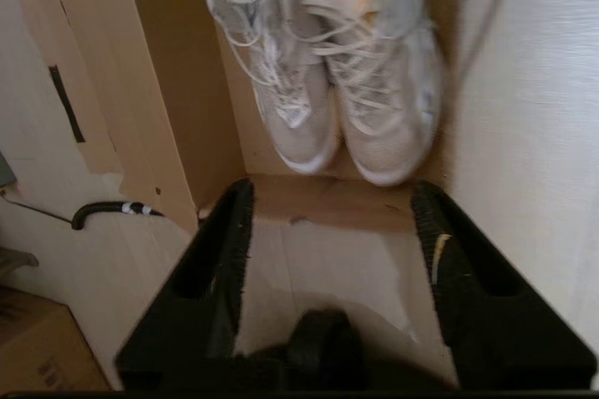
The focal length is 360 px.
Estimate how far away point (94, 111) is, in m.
0.652
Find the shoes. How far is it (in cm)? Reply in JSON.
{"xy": [385, 122], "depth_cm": 38.6}
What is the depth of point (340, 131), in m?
0.449
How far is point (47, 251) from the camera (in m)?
0.997
